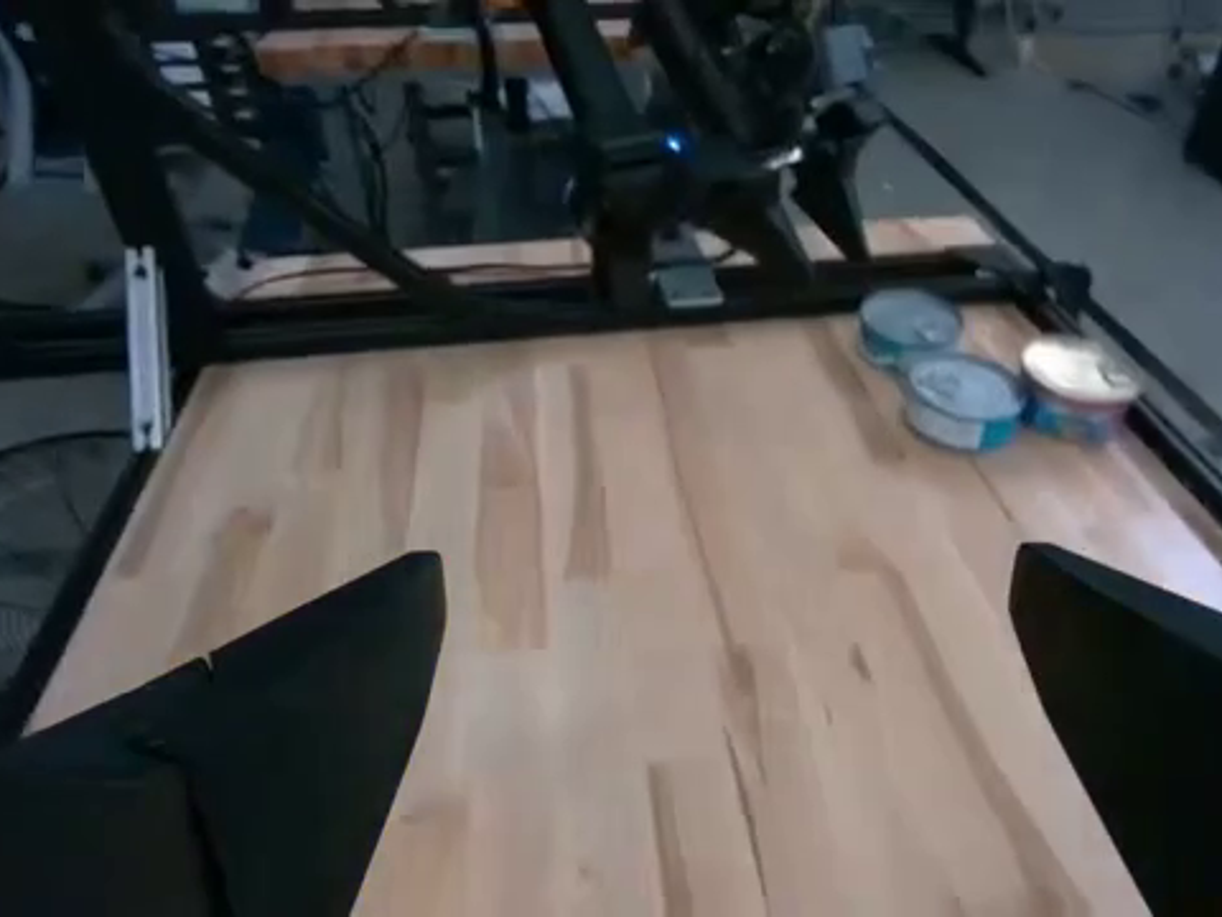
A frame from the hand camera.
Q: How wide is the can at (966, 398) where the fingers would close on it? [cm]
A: 8 cm
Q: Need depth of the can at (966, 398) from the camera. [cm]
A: 61 cm
